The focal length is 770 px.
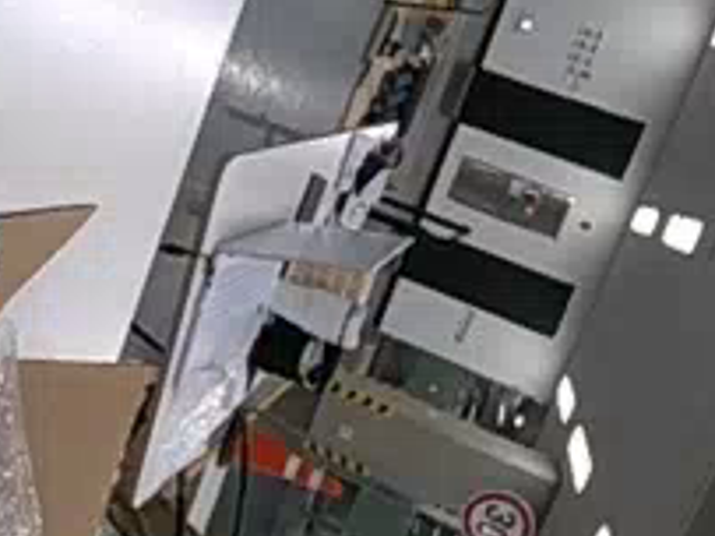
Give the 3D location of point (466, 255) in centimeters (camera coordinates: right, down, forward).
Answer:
(140.9, -16.9, 1016.4)

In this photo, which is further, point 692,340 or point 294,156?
point 692,340

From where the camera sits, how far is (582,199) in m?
9.847

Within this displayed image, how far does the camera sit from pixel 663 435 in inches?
216.88

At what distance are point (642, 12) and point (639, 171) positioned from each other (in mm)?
1925

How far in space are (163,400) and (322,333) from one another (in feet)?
1.455

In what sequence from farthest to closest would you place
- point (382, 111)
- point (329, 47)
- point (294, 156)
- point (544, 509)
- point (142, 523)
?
point (544, 509) → point (382, 111) → point (329, 47) → point (142, 523) → point (294, 156)

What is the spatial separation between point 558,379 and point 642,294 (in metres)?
2.567

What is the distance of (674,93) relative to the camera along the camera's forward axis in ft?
31.117

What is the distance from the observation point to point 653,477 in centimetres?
536.7

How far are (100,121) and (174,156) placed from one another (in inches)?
4.56

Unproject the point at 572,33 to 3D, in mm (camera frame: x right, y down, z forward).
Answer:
(2648, -2921, 9598)

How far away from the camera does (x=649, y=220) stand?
894.7cm

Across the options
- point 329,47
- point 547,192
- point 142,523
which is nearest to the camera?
point 142,523

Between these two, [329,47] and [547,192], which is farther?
[547,192]

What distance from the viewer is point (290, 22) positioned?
3.232 m

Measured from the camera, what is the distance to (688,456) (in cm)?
492.5

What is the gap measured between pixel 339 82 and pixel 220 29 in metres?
3.694

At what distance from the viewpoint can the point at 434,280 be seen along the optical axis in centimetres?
1024.6

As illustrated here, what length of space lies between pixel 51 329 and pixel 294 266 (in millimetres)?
1018

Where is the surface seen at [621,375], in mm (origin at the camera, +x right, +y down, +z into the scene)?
(2444, 998, 7330)

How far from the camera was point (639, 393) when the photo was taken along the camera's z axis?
6572 millimetres

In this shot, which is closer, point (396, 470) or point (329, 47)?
point (329, 47)
